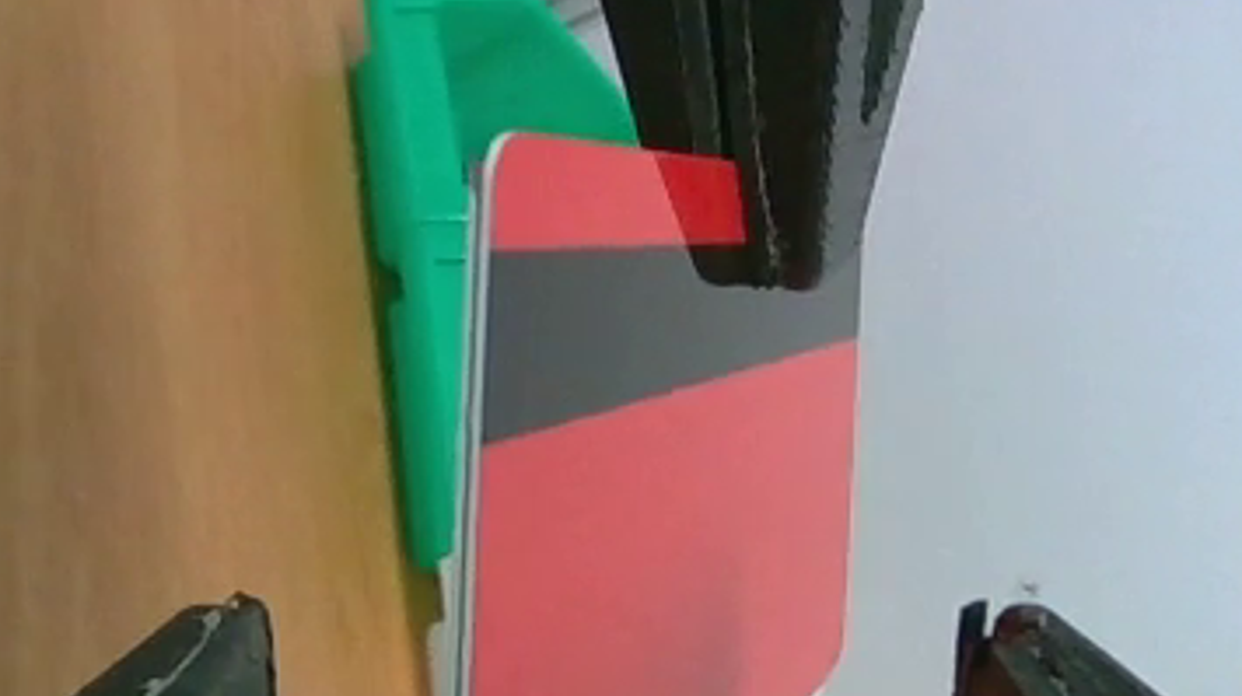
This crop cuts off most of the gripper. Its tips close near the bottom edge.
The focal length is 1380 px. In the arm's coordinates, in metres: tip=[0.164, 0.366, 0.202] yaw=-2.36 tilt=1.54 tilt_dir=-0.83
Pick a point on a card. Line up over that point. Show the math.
Card: at (659, 428)
Spot straight below the gripper: (614, 680)
Offset right in the image ≈ -0.009 m, ignoring height (the point only appears right of the landing spot because of the viewpoint)
Offset up in the image ≈ 0.012 m
Image right, in the arm's axes = (cos(yaw), sin(yaw)) = (cos(-2.36), sin(-2.36)) = (-0.710, -0.704)
Image up, in the arm's axes = (-sin(yaw), cos(yaw)) = (0.704, -0.710)
Move = offset right * image right + offset up * image up = -0.009 * (-0.710, -0.704) + 0.012 * (0.704, -0.710) = (0.015, -0.002) m
Target = tip + move = (0.164, 0.366) + (0.015, -0.002) = (0.179, 0.364) m
Length of the move = sqrt(0.015^2 + (-0.002)^2) = 0.015 m
Lined up already (within 0.02 m)? 0.015 < 0.02, so yes
